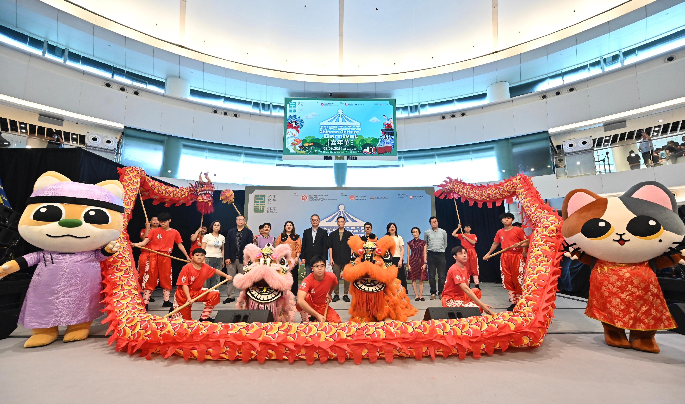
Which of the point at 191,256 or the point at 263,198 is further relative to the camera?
the point at 263,198

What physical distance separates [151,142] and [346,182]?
6299 mm

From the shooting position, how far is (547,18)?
7977 mm

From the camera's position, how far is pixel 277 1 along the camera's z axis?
7.88 metres

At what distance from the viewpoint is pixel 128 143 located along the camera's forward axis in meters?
8.55

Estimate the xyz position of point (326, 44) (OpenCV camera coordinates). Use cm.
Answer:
(-52, -498, 903)

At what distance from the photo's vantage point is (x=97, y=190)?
2721mm

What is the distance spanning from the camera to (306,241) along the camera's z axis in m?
5.13

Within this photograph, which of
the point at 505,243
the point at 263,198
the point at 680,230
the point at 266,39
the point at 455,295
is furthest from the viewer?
the point at 266,39

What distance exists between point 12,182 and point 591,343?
7307 millimetres

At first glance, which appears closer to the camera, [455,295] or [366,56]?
[455,295]

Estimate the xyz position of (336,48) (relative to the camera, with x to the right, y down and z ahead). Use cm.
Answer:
(-18, -493, 914)

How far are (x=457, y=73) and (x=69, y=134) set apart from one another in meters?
11.4

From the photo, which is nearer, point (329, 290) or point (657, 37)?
point (329, 290)

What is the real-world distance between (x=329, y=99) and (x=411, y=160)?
366 centimetres

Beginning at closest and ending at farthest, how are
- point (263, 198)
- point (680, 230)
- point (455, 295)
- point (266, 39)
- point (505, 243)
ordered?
point (680, 230) → point (455, 295) → point (505, 243) → point (263, 198) → point (266, 39)

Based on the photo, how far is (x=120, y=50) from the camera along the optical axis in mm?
8164

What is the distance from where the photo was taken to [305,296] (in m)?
2.92

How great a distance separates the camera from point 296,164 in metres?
10.2

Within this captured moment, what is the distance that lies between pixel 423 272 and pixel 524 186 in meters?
2.66

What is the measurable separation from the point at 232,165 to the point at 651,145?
37.4ft

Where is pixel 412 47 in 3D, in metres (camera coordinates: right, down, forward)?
(2.21, -4.90, 9.05)

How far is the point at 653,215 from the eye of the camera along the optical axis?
2.39 m
